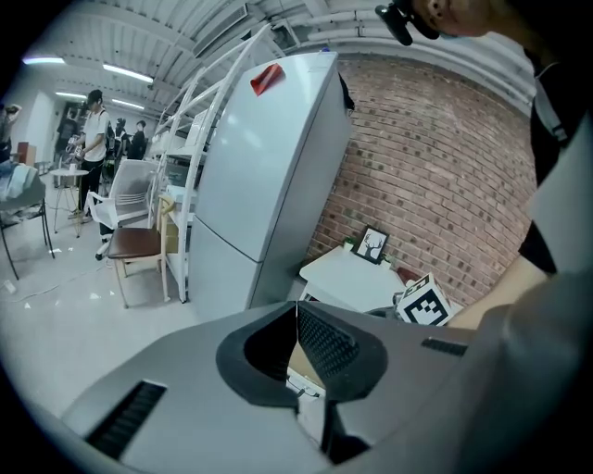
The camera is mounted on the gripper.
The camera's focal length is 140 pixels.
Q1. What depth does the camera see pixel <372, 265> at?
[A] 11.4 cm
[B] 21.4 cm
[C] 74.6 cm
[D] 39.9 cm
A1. C

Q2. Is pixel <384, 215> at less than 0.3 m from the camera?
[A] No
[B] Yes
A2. A

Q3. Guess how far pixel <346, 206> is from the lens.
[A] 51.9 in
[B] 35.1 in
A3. B

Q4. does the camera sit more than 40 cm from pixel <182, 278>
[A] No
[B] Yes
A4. B

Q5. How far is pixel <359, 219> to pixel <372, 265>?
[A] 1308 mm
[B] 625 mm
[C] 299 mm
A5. C

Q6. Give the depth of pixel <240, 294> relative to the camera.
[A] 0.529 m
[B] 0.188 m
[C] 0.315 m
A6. A

